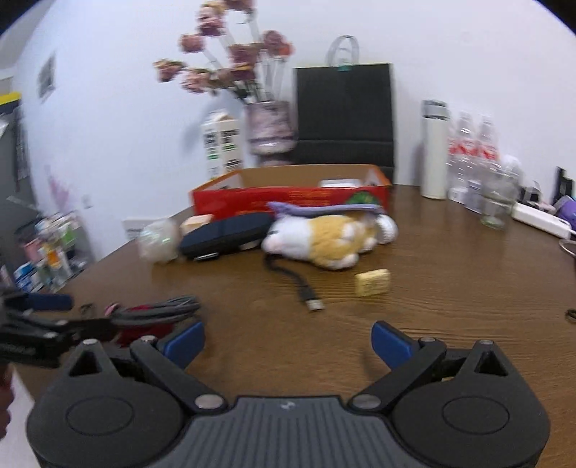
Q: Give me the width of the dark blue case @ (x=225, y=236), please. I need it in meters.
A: 0.05
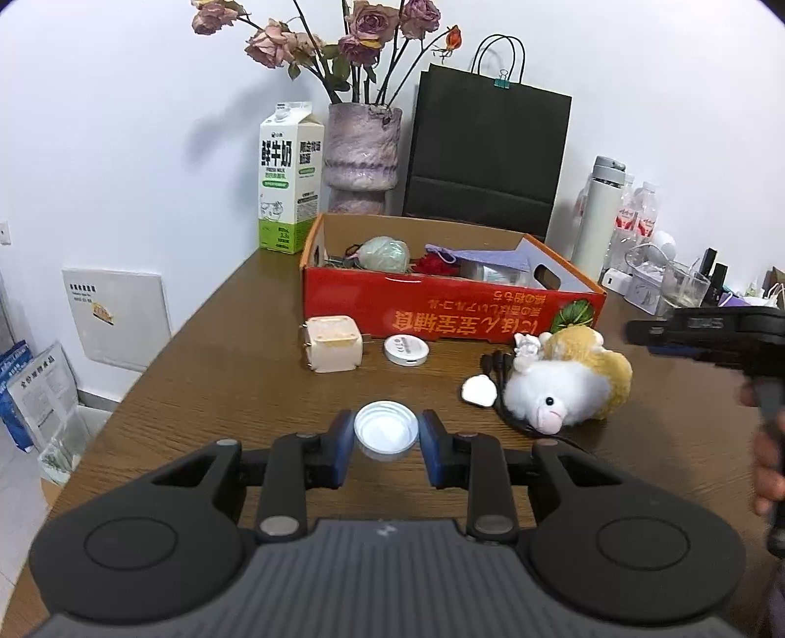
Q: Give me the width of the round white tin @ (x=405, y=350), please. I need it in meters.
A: 0.04
